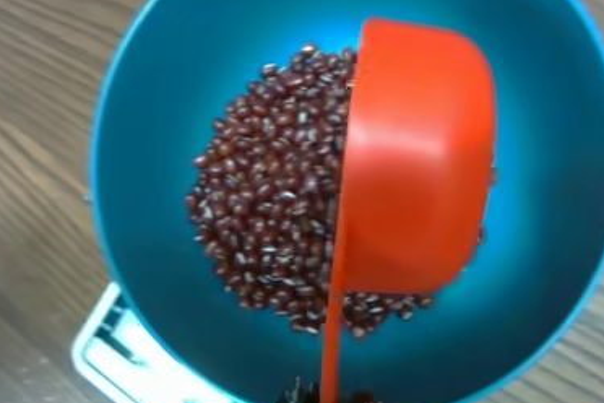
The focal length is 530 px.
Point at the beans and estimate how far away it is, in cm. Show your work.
Location: (258, 216)
Edge pixels: (249, 307), (278, 65)
Size in the image = √((278 - 249)² + (307 - 65)²) = 244 px
Actual size ≈ 10.3 cm
Depth = focal length × actual size / size in the image = 530 × 10.3 / 244 = 22.4 cm
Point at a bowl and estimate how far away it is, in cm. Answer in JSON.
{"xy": [155, 147], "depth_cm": 19.8}
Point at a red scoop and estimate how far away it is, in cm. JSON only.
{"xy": [416, 153], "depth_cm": 11.0}
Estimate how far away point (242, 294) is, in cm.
20.8
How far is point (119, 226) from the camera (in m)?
0.175
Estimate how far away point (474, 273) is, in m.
0.213
